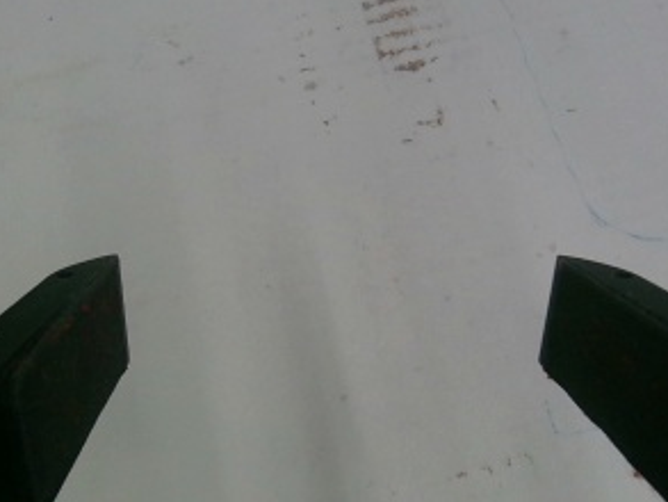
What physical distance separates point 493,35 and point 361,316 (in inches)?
6.71

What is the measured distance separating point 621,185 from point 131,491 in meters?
0.27

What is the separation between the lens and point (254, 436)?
205mm

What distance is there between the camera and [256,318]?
0.721ft

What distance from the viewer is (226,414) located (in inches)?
8.14

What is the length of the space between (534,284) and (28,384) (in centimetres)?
22.1

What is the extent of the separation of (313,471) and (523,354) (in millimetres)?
105

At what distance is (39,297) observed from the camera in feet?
0.24

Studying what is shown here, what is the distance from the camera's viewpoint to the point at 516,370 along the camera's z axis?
22.5 cm

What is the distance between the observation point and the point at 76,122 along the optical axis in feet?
0.78

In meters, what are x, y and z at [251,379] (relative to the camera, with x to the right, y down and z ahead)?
(-0.036, 0.056, 0.212)

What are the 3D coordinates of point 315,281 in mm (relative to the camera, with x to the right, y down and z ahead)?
(-9, 14, 227)

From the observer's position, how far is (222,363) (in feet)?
0.70

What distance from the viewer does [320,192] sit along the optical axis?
0.24 m

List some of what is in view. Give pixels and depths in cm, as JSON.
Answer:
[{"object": "bare white sheet", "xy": [318, 206], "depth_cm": 23.8}]

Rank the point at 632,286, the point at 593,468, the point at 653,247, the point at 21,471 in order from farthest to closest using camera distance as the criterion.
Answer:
the point at 653,247, the point at 593,468, the point at 632,286, the point at 21,471

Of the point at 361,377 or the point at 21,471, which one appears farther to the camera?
the point at 361,377
